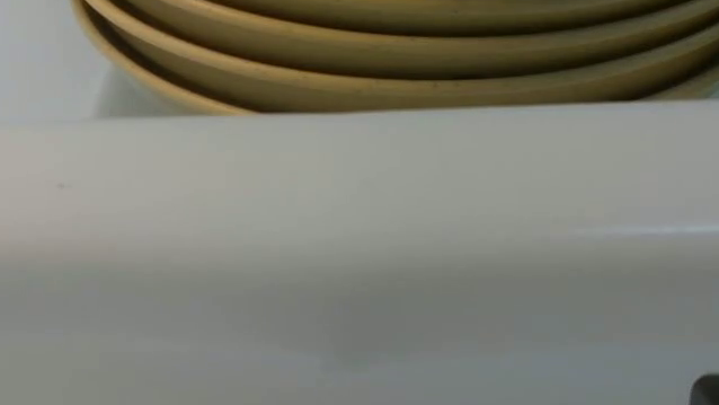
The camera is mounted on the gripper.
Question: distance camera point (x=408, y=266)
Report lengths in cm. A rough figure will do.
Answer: 13 centimetres

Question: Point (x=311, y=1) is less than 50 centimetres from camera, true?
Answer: yes

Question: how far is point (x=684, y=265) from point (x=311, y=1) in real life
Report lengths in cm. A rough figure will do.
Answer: 13 centimetres

